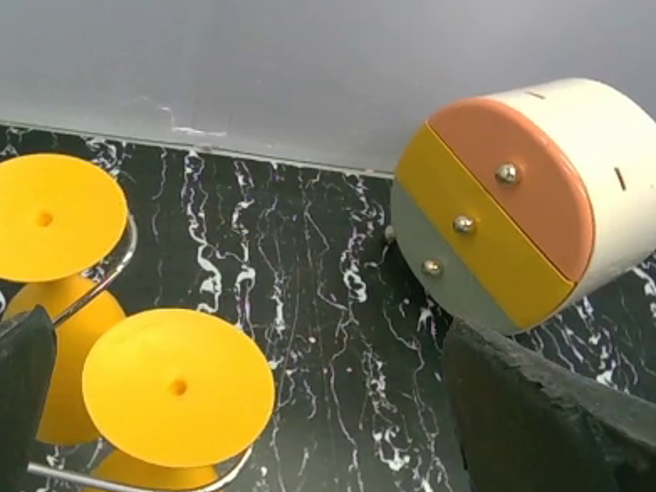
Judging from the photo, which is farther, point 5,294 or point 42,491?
point 5,294

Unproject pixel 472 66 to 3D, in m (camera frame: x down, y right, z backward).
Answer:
(-0.217, 0.172, -0.816)

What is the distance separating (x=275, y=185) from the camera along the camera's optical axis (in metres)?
0.814

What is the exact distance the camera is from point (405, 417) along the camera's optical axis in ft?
2.222

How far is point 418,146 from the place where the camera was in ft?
2.334

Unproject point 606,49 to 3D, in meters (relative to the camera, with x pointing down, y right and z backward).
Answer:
(-0.236, 0.332, -0.827)

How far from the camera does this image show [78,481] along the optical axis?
229 mm

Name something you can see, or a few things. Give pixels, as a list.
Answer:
- rack (128, 247)

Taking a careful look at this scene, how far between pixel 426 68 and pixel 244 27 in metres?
0.229

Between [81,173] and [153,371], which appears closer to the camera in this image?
[153,371]

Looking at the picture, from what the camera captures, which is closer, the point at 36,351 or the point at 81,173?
the point at 36,351

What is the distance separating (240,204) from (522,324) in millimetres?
337

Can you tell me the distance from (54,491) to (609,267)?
53.4cm

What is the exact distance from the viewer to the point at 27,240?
27.0cm

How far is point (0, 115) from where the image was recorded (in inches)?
28.70

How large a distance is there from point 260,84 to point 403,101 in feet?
0.602

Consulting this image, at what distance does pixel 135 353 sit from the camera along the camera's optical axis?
25.7 cm

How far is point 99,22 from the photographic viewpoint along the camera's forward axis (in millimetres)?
683
